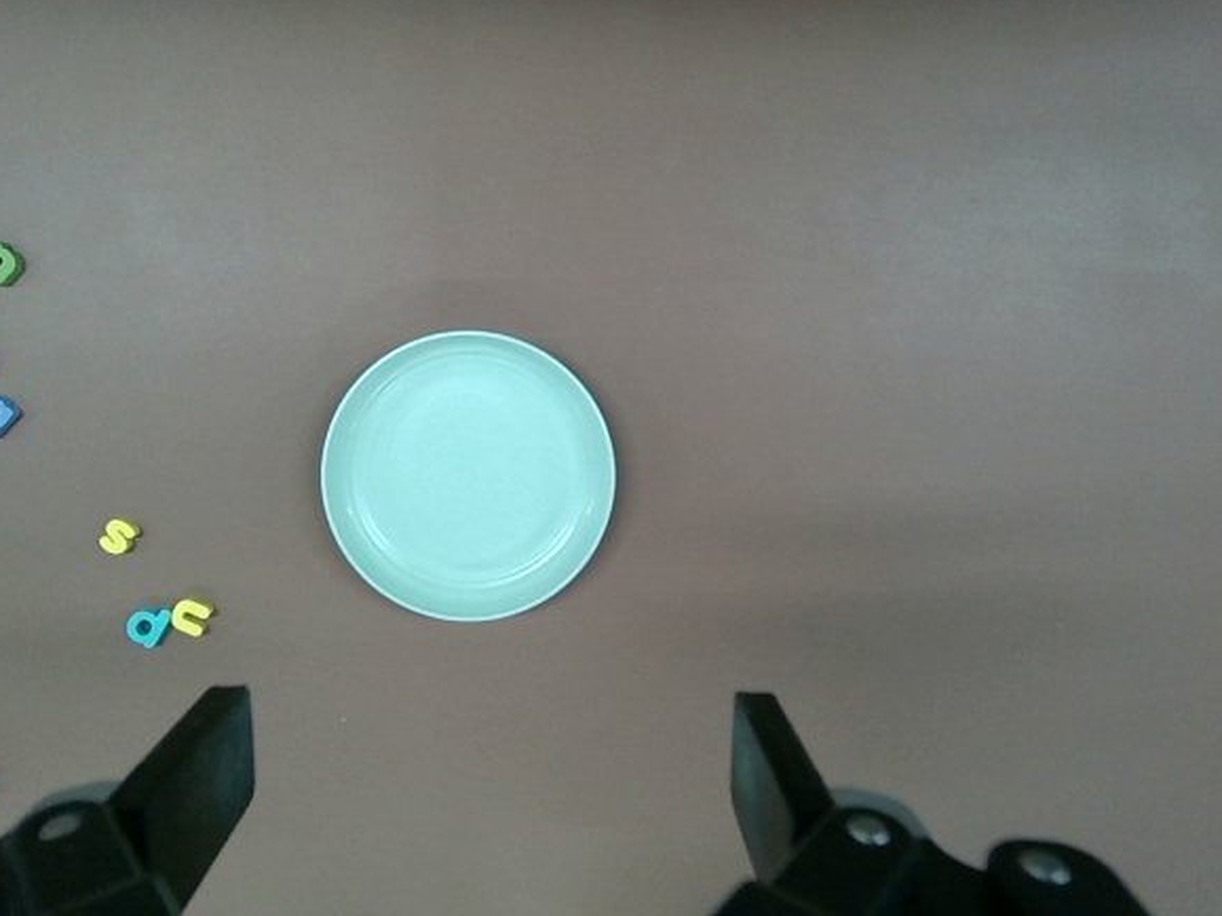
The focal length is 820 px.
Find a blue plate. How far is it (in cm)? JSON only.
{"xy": [467, 473], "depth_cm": 57.3}
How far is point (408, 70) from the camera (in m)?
0.555
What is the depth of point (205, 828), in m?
0.130
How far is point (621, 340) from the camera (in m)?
0.573
